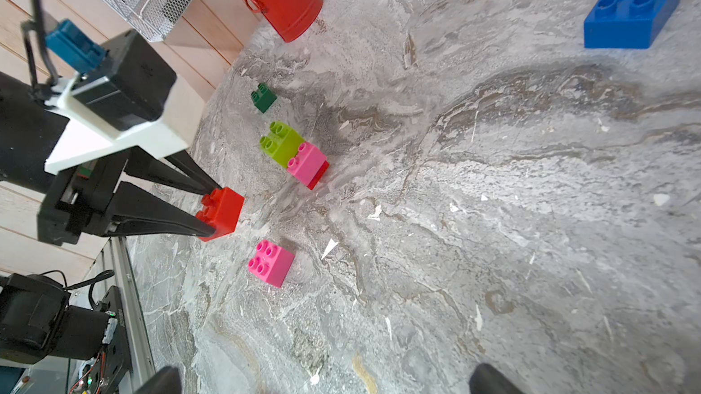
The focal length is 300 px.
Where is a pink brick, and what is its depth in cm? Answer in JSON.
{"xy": [271, 262], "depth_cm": 27.7}
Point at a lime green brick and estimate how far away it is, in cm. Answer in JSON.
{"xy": [280, 144], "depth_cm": 27.8}
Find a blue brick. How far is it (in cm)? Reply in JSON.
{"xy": [634, 7], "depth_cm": 16.8}
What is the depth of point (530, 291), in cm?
16.2
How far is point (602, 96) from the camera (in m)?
0.18
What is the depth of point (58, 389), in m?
0.51
